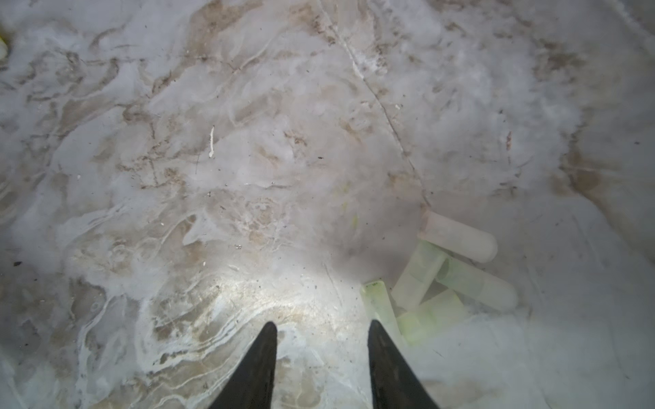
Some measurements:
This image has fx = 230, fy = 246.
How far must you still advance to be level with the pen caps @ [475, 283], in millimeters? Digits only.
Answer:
28
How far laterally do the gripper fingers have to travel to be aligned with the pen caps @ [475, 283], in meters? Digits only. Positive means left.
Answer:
-0.082
